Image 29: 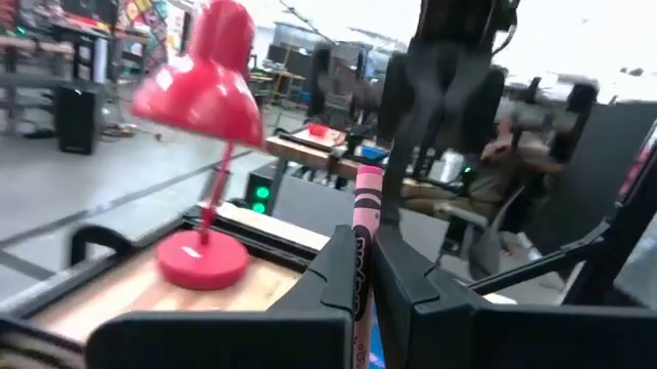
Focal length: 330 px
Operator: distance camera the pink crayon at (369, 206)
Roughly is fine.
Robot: 0.1 metres
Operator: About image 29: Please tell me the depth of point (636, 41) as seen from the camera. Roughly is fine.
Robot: 3.7 metres
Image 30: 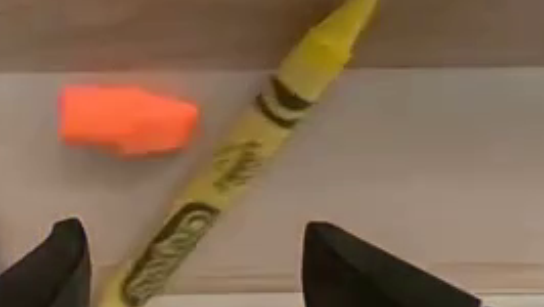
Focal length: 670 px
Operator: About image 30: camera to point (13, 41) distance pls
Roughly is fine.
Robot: 0.1 metres
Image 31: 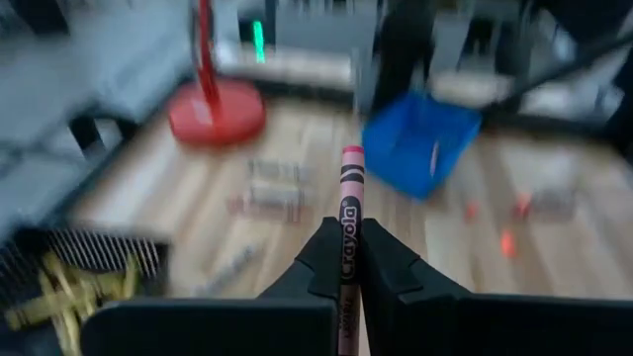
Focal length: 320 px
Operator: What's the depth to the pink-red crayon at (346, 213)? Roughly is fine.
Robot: 0.1 metres
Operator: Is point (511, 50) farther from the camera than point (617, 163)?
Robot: yes
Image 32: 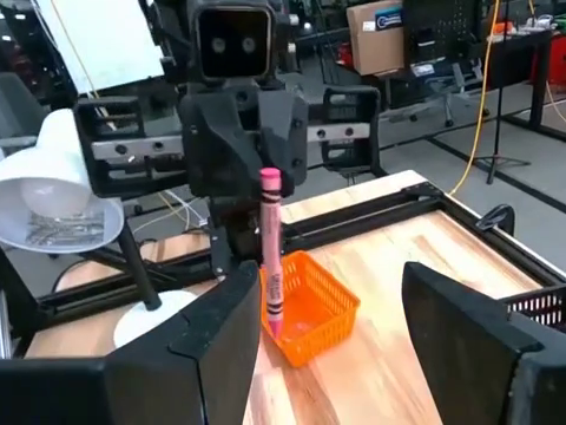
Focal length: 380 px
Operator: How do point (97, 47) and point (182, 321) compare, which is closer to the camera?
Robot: point (182, 321)
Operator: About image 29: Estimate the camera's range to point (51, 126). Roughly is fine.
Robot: 3.2 metres
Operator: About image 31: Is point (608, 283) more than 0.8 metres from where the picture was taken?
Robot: no
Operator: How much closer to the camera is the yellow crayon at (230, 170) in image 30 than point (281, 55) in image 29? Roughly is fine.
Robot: 5.1 metres
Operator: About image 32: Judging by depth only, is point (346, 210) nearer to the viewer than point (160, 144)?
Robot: no
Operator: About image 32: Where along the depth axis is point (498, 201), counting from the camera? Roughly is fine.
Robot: 2.2 metres
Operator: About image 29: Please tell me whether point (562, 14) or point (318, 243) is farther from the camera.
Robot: point (562, 14)
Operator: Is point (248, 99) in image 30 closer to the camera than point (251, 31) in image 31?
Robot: yes
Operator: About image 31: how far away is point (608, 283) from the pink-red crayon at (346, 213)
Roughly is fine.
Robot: 0.4 metres
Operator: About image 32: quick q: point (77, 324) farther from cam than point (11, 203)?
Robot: yes
